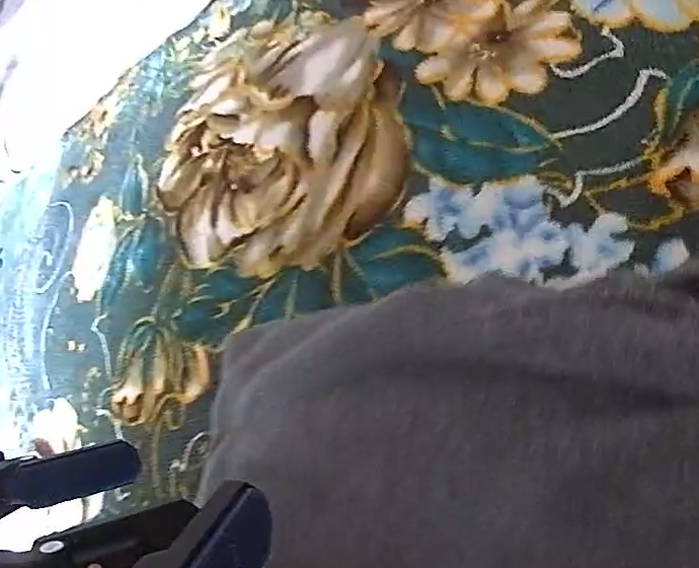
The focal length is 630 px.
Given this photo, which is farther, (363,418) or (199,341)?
(199,341)

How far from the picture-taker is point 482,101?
27.8 cm

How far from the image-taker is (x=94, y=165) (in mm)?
533

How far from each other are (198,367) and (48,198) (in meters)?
0.371

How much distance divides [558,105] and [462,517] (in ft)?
0.596

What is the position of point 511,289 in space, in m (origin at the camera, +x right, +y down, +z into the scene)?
(0.041, 0.001, 0.156)

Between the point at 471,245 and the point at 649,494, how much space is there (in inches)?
5.81

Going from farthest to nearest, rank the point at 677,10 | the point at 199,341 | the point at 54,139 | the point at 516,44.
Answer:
the point at 54,139 > the point at 199,341 > the point at 516,44 > the point at 677,10

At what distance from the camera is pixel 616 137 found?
8.98 inches

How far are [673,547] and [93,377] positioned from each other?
0.399 metres

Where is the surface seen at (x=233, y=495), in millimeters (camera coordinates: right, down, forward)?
(-23, 37, 107)

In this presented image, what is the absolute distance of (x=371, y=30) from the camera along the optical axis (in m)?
0.348

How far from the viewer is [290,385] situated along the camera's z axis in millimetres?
200

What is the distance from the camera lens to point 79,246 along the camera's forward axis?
1.648ft

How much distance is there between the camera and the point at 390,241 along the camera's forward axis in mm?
284

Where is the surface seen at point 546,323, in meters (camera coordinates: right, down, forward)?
(0.048, 0.010, 0.146)

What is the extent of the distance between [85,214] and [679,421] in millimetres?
508

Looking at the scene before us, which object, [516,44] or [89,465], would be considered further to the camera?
[516,44]

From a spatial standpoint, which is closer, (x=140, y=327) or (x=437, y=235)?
(x=437, y=235)

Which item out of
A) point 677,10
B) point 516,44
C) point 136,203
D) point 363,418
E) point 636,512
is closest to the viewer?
point 636,512

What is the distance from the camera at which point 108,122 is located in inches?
21.43

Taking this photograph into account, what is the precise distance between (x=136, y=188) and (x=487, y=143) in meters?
0.300

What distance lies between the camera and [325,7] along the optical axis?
0.384 metres
